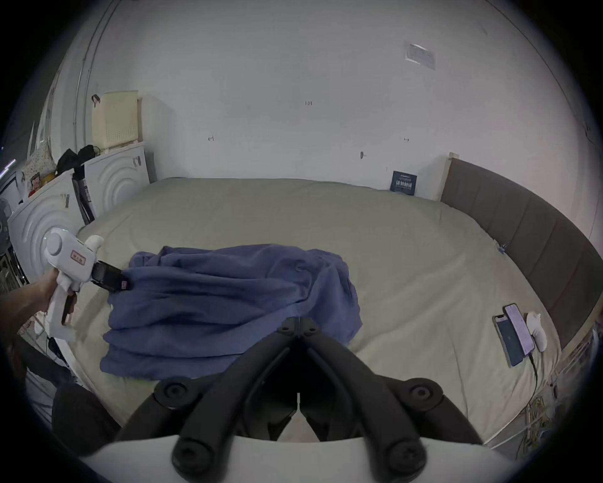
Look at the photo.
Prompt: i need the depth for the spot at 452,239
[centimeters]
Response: About 47.2 centimeters.

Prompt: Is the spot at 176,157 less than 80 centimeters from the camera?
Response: No.

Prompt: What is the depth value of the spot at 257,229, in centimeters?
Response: About 47.3 centimeters.

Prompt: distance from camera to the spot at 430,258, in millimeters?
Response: About 395 millimeters.

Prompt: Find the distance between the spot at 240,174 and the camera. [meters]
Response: About 1.068 meters.

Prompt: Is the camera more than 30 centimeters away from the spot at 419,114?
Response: Yes.

